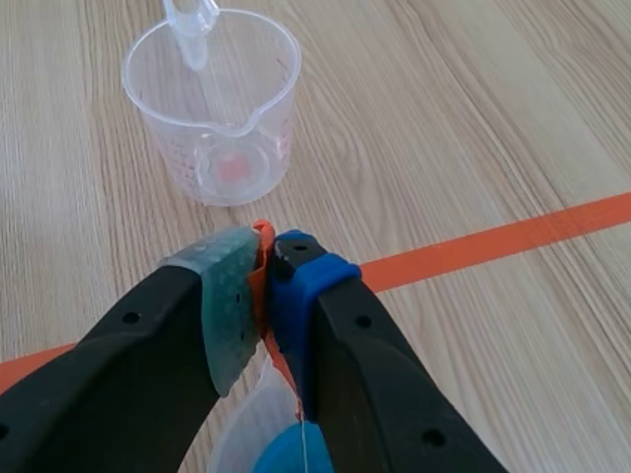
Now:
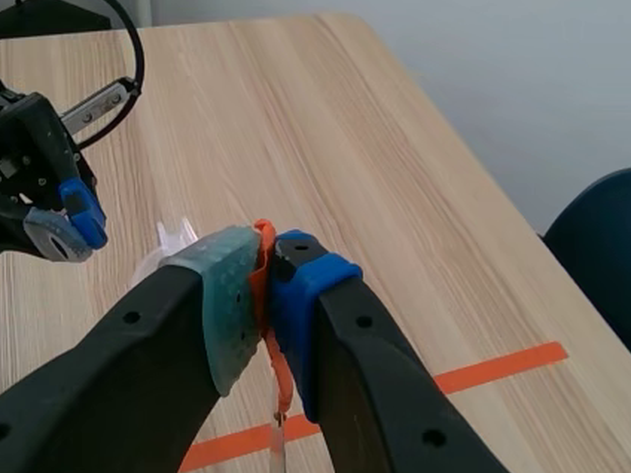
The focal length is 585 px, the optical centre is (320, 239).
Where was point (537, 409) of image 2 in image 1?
out of view
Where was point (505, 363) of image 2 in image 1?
out of view
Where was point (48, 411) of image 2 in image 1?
on the gripper
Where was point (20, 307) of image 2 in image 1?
out of view
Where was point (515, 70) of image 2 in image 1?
out of view
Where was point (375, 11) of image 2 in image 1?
out of view
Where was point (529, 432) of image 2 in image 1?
out of view
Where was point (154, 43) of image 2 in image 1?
out of view
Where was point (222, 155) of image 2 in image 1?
out of view
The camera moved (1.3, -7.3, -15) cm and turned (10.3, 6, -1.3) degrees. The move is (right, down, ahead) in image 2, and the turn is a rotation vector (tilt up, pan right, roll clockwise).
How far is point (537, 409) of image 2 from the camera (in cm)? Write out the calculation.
In image 1: out of view, so can't triangulate
Depth ≈ 50.5 cm
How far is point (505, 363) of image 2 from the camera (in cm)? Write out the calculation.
In image 1: out of view, so can't triangulate
Depth ≈ 53.4 cm
